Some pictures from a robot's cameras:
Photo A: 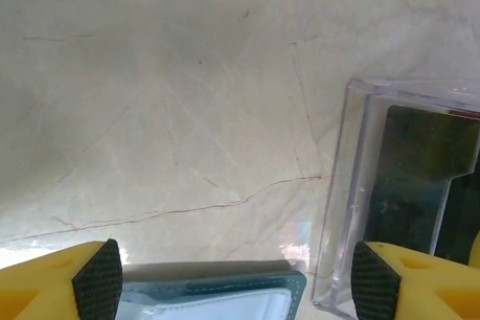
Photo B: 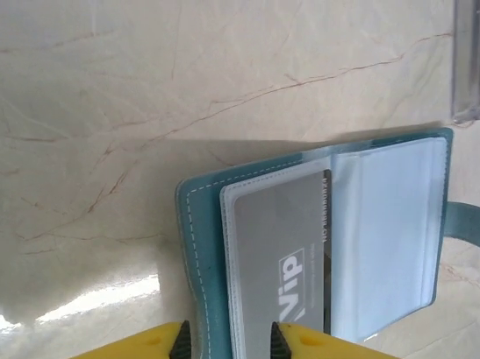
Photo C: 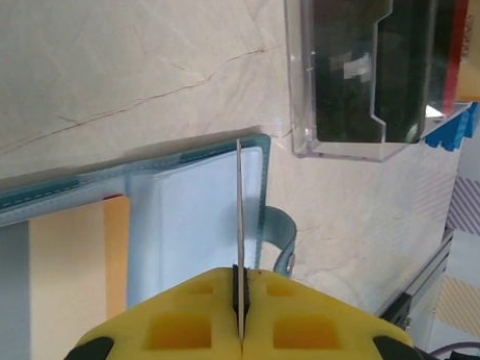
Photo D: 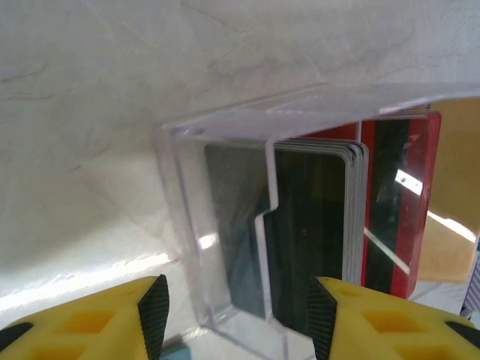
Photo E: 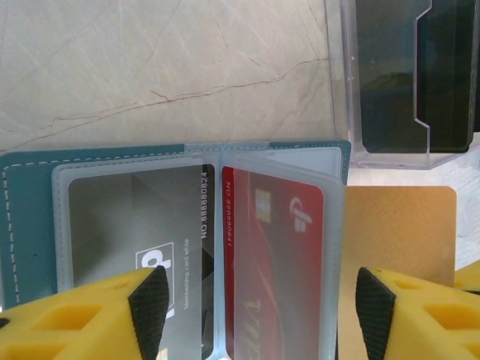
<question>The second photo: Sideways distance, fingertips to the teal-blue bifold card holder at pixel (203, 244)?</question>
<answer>0.009 m to the left.</answer>
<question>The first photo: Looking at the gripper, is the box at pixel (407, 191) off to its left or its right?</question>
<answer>Right.</answer>
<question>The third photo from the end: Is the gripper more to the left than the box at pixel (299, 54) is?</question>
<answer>Yes.</answer>
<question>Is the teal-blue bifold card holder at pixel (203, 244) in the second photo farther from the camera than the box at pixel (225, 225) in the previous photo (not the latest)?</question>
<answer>No.</answer>
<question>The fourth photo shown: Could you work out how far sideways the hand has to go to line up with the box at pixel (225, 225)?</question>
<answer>0.005 m to the left.</answer>
